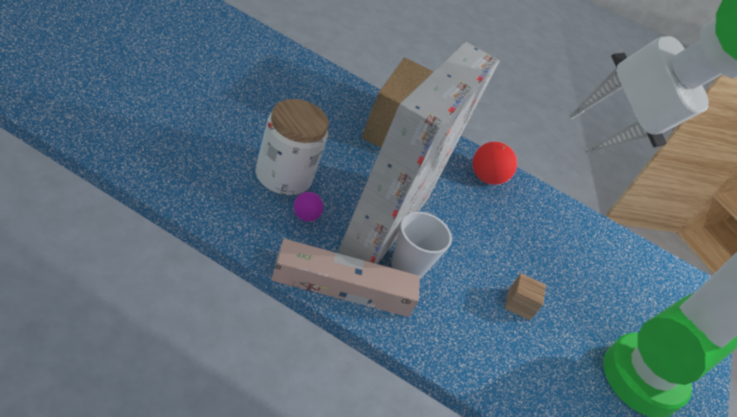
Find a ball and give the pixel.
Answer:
(308,207)

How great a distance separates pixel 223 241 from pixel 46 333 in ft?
2.840

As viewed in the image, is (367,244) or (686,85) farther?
(367,244)

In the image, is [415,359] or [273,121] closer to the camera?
[415,359]

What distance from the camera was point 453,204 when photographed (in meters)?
1.106

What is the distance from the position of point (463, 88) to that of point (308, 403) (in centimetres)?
103.5

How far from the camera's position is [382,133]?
3.706ft

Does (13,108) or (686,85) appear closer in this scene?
(686,85)

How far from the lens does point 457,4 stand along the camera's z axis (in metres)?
3.304

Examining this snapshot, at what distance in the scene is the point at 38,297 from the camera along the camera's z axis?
5.243 feet

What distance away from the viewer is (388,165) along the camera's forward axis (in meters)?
0.822

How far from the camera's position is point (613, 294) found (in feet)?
3.517

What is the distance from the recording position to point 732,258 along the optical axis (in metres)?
0.803

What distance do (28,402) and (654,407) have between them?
1.229 meters

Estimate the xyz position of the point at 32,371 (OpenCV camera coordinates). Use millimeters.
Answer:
(-734, 356, 1476)

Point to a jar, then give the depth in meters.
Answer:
[292,146], 0.932 meters

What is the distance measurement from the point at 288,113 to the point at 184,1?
47.9 centimetres

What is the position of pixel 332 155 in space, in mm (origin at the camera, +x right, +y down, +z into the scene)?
(-59, -86, 1099)

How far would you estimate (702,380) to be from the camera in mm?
1002
